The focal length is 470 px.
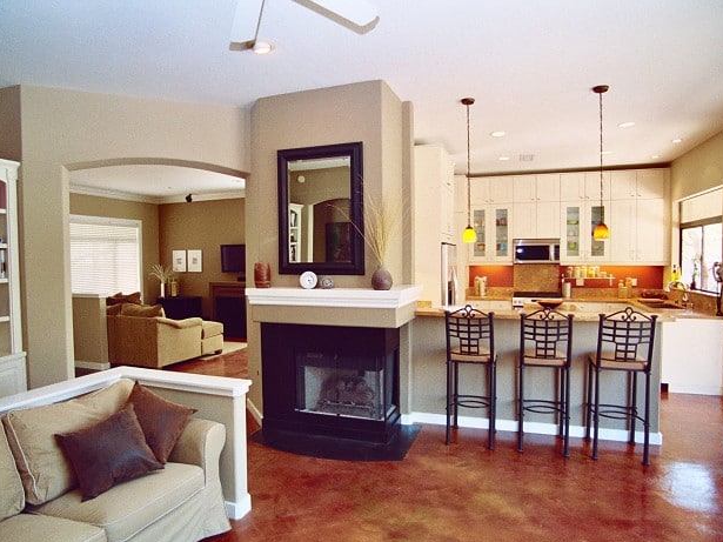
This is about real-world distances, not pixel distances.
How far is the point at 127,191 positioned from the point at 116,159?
230 inches

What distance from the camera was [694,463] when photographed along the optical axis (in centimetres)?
357

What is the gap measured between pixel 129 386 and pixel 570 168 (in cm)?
694

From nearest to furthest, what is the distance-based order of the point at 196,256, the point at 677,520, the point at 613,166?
the point at 677,520 < the point at 613,166 < the point at 196,256

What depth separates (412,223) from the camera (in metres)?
4.38

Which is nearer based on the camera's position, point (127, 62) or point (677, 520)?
point (677, 520)

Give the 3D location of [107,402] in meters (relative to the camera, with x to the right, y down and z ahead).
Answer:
(-1.45, 0.75, 2.67)

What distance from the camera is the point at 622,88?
13.3 feet

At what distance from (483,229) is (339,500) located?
18.1 feet

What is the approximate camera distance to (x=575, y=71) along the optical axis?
365 cm

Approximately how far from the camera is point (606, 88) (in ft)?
13.1

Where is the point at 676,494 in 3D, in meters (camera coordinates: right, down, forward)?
(2.04, 1.45, 3.11)

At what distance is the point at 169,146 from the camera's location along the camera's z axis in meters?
4.23

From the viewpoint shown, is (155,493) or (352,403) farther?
(352,403)

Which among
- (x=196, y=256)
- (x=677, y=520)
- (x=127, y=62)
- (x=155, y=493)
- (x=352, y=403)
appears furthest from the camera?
(x=196, y=256)

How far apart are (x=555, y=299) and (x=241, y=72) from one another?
18.1ft

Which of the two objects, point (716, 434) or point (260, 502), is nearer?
point (260, 502)

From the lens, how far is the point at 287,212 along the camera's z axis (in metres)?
4.17

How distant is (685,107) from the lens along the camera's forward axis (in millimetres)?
4535

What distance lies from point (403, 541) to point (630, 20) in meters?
3.31

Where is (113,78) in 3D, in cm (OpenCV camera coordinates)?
(-195, -151, 366)

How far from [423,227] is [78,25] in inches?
145

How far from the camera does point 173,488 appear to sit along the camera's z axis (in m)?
2.29
